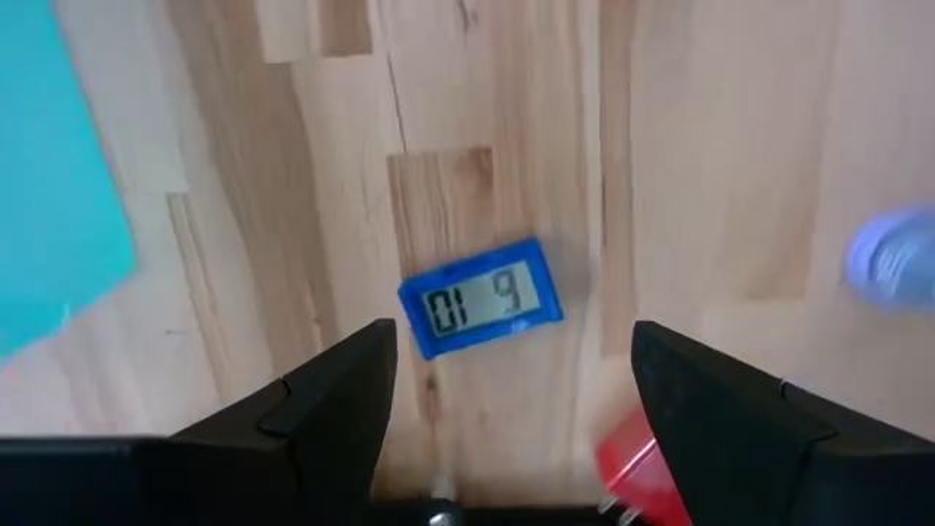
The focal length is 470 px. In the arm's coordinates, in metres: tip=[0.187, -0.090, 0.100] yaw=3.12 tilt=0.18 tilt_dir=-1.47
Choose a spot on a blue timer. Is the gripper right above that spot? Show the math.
Blue timer: pixel (482, 298)
Spot straight below the gripper: (500, 277)
Offset right in the image ≈ -0.007 m
Offset up in the image ≈ -0.010 m
Image right, in the arm's axes = (cos(yaw), sin(yaw)) = (cos(3.12), sin(3.12)) = (-1.000, 0.022)
Image up, in the arm's axes = (-sin(yaw), cos(yaw)) = (-0.022, -1.000)
Move = offset right × image right + offset up × image up = -0.007 × (-1.000, 0.022) + (-0.010) × (-0.022, -1.000) = (0.007, 0.010) m
New position = tip + move = (0.187, -0.090) + (0.007, 0.010) = (0.194, -0.080) m
Length of the move = √(0.007² + 0.010²) = 0.012 m
Lined up (within 0.02 m)? 0.012 < 0.02, so yes
